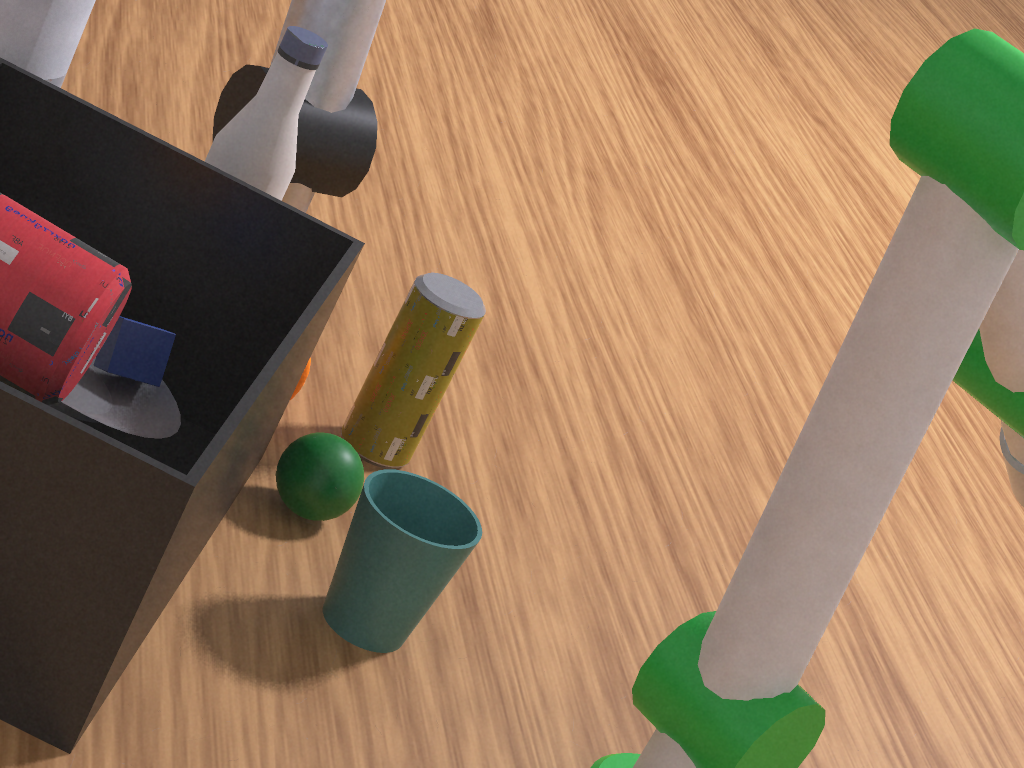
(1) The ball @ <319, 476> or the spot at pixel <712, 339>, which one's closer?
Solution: the ball @ <319, 476>
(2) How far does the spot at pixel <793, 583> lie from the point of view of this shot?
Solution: around 1.13 m
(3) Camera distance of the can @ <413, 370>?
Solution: around 1.48 m
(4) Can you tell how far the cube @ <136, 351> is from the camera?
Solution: around 1.28 m
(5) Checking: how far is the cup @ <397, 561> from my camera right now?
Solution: around 1.27 m
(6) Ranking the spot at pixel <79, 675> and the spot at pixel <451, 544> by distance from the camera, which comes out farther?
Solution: the spot at pixel <451, 544>
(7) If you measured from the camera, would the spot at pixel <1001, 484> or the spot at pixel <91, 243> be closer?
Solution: the spot at pixel <91, 243>
